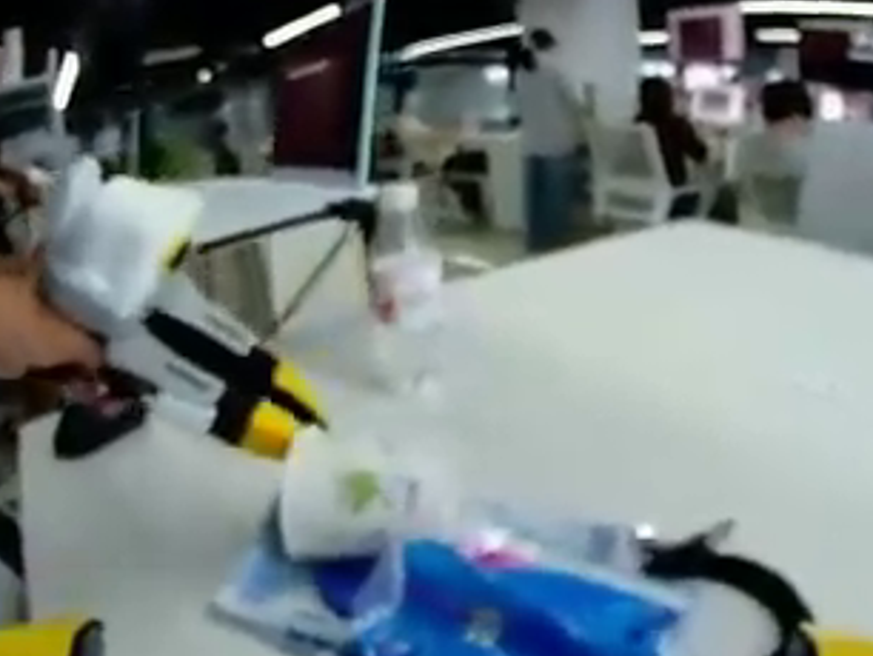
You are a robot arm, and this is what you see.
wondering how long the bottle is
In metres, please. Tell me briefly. Around 0.179 meters, longest side.
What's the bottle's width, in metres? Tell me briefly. It measures about 0.057 meters.
